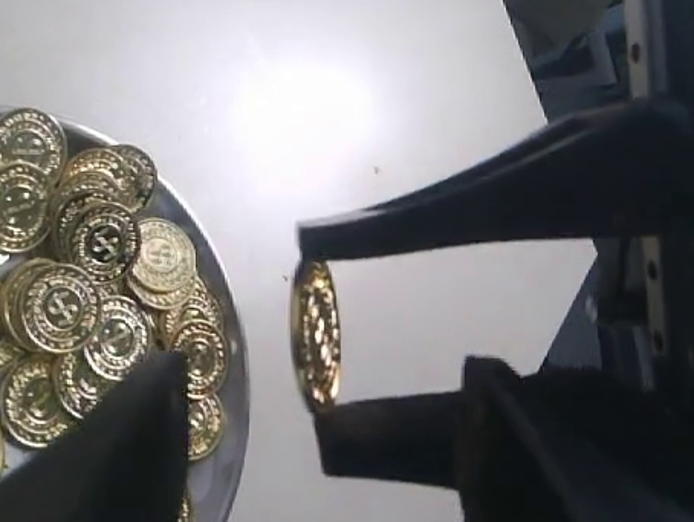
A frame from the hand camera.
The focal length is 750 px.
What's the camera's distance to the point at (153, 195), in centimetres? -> 33 cm
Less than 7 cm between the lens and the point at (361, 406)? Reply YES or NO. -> NO
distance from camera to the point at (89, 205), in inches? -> 12 in
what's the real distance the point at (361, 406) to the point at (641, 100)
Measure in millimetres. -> 87 mm
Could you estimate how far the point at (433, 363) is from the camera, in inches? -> 21 in
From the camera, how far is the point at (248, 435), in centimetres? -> 36 cm
